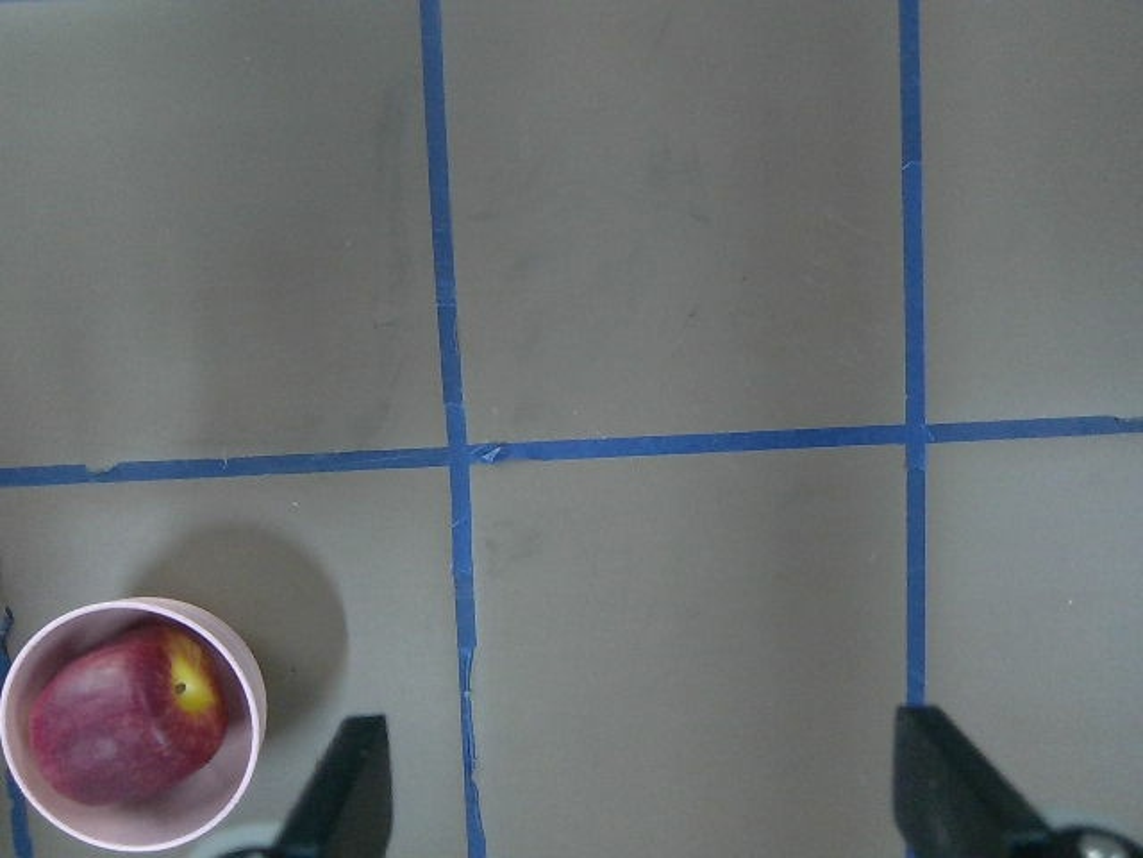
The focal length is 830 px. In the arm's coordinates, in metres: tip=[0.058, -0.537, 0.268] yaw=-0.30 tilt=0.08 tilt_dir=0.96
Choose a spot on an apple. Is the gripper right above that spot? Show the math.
Apple: at (129, 719)
Going straight down, the gripper lands at: (591, 529)
Error right in the picture ≈ -0.207 m
Error up in the picture ≈ -0.070 m
Picture right, in the arm's axes = (cos(yaw), sin(yaw)) = (cos(-0.30), sin(-0.30)) = (0.955, -0.296)
Picture up, in the arm's axes = (-sin(yaw), cos(yaw)) = (0.296, 0.955)
Move = error right * picture right + error up * picture up = -0.207 * (0.955, -0.296) + (-0.070) * (0.296, 0.955) = (-0.218, -0.006) m
New position = tip + move = (0.058, -0.537) + (-0.218, -0.006) = (-0.160, -0.543) m
Length of the move = sqrt((-0.218)^2 + (-0.006)^2) = 0.218 m
Lined up (within 0.02 m)? 0.218 >= 0.02, so no
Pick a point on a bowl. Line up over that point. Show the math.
Bowl: at (181, 814)
Going straight down, the gripper lands at: (591, 529)
Error right in the picture ≈ -0.199 m
Error up in the picture ≈ -0.127 m
Picture right, in the arm's axes = (cos(yaw), sin(yaw)) = (cos(-0.30), sin(-0.30)) = (0.955, -0.296)
Picture up, in the arm's axes = (-sin(yaw), cos(yaw)) = (0.296, 0.955)
Move = error right * picture right + error up * picture up = -0.199 * (0.955, -0.296) + (-0.127) * (0.296, 0.955) = (-0.228, -0.062) m
New position = tip + move = (0.058, -0.537) + (-0.228, -0.062) = (-0.170, -0.599) m
Length of the move = sqrt((-0.228)^2 + (-0.062)^2) = 0.236 m
Lined up before moving (within 0.02 m)? 0.236 >= 0.02, so no
